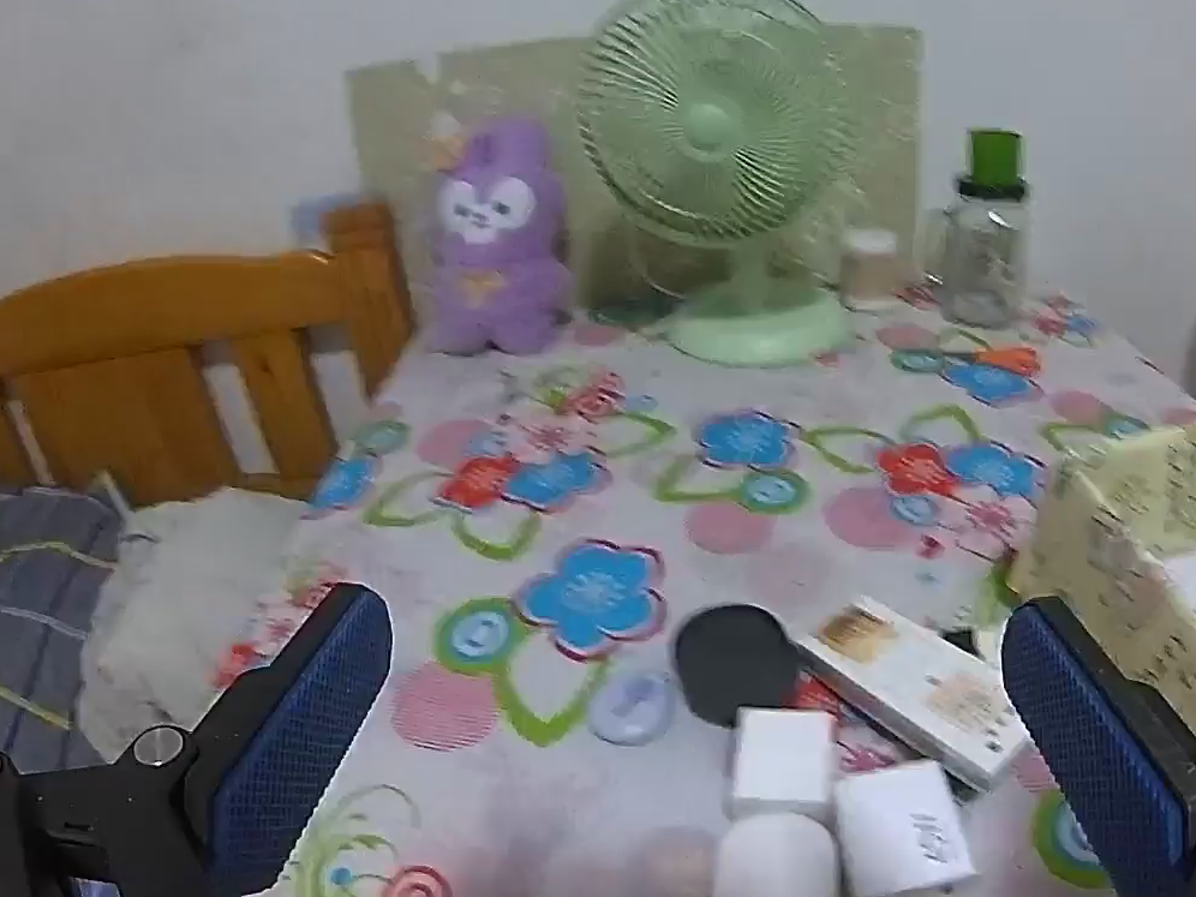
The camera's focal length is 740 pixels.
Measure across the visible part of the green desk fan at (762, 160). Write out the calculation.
Actual span ~ 18.3 cm
Opposite edges: (627, 212), (850, 127)
Apparent span = sqrt((850 - 627)**2 + (212 - 127)**2) = 239 px
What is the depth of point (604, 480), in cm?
49.2
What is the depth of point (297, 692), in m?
0.076
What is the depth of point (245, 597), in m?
0.475
